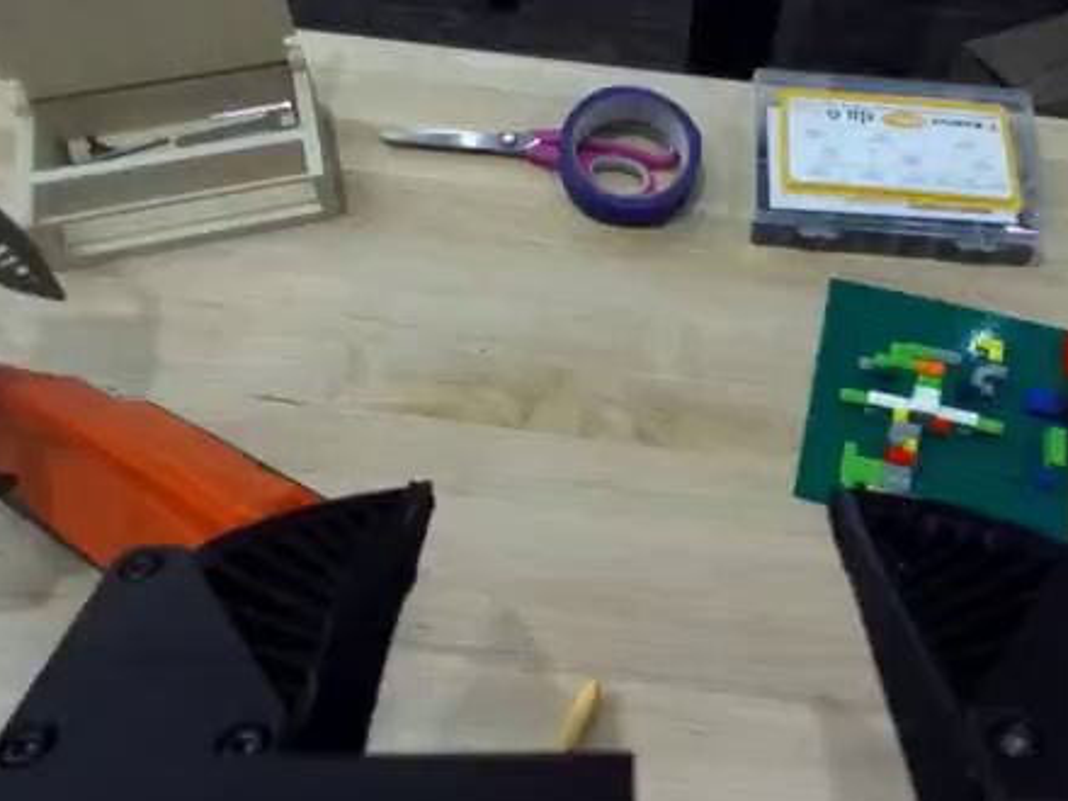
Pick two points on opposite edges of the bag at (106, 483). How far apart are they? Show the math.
Physical size ≈ 8.5 cm
Edge pixels: (73, 551), (147, 403)
Size in pixels = √((147 − 73)² + (551 − 403)²) = 165 px
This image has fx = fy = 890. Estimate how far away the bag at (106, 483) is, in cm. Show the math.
Depth = focal length × physical size ÷ size in pixels = 890 × 8.5 ÷ 165 = 45.8 cm
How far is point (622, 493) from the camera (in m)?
0.513
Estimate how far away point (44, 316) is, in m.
0.555
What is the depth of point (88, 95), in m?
0.583
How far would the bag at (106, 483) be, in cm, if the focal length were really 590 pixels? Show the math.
Depth = focal length × physical size ÷ size in pixels = 590 × 8.5 ÷ 165 = 30.4 cm
